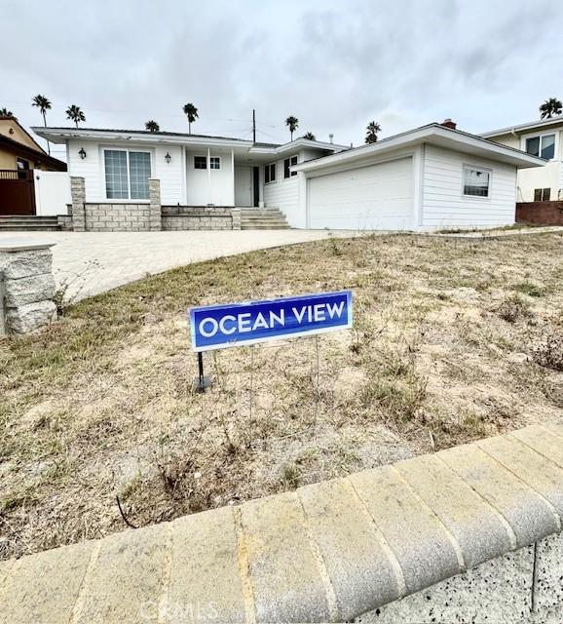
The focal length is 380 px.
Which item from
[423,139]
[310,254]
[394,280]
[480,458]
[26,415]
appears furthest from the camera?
[423,139]

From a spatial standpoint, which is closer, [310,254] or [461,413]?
[461,413]

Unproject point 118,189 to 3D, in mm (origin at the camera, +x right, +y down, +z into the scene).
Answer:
(-6579, -4929, 15312)

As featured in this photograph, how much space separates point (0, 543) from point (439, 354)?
2700mm

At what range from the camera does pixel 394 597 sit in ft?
3.21

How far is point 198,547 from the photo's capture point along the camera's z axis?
1.05 meters

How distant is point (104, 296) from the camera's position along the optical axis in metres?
4.32

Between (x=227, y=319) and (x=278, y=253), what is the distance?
17.4 feet

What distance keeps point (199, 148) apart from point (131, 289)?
13.6 metres

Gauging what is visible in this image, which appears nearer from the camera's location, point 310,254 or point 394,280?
point 394,280

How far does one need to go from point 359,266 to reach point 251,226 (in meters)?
10.7

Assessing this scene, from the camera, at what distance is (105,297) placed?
14.1 feet

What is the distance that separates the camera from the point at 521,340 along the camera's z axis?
314 centimetres

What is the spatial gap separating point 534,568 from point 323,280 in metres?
4.07

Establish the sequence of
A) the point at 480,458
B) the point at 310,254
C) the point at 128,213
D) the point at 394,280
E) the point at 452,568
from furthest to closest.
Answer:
the point at 128,213
the point at 310,254
the point at 394,280
the point at 480,458
the point at 452,568

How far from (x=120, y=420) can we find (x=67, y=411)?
328mm

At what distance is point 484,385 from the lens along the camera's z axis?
7.77ft

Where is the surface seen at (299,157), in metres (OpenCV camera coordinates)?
(0.79, -6.75, 16.61)

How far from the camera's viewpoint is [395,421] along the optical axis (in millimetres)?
1944

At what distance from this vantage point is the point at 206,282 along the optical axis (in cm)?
497

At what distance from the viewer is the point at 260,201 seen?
781 inches

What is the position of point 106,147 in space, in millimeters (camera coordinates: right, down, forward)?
(-6928, -6503, 15047)
